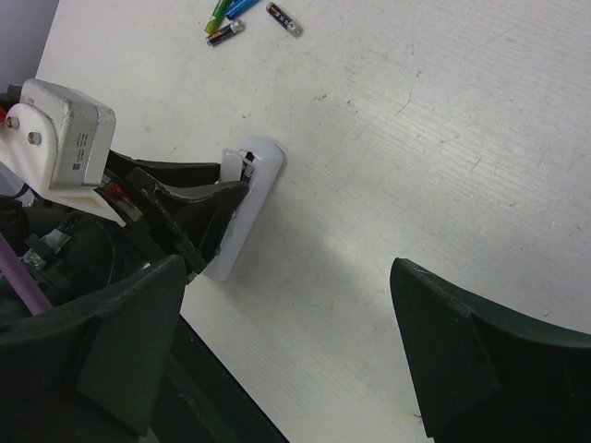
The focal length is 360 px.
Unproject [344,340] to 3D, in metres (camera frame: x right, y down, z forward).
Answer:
(0.042, 0.097, 0.294)

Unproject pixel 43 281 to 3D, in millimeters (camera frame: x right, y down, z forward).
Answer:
(-146, 36, 211)

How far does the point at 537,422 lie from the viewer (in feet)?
0.21

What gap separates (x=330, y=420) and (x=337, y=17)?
0.34 m

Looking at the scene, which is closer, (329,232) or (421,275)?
(421,275)

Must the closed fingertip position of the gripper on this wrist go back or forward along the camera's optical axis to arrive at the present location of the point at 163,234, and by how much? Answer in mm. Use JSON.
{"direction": "forward", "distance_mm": 90}

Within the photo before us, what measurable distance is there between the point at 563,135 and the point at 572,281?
0.09m

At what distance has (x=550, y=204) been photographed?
0.23 metres

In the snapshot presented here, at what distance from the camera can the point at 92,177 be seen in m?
0.19

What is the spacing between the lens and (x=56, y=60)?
0.53m

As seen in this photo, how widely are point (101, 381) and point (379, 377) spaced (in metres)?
0.24

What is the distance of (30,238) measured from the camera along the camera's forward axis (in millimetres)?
225

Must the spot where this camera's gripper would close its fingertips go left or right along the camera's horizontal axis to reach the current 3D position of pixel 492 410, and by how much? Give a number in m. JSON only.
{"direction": "right", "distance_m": 0.044}

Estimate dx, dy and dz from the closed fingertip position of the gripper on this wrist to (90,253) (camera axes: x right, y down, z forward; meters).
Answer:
(-0.120, 0.001, 0.069)

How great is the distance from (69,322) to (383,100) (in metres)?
0.26

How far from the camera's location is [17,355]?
0.190 feet

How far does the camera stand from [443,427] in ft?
0.32

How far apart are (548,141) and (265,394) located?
0.30m

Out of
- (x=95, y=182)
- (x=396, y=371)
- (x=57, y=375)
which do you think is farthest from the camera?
(x=396, y=371)

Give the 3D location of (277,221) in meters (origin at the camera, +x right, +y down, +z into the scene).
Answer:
(-0.014, 0.001, 0.328)

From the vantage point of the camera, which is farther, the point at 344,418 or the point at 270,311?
the point at 270,311

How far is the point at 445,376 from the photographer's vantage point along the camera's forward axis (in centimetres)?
9.6

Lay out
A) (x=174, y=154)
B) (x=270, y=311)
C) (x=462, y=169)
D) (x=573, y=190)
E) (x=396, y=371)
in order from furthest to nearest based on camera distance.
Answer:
(x=174, y=154) > (x=270, y=311) > (x=396, y=371) > (x=462, y=169) > (x=573, y=190)

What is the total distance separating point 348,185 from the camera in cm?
29.4

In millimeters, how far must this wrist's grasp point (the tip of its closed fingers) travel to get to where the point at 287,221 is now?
174

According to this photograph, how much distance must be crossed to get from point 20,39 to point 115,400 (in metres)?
0.70

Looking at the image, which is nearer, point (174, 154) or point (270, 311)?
point (270, 311)
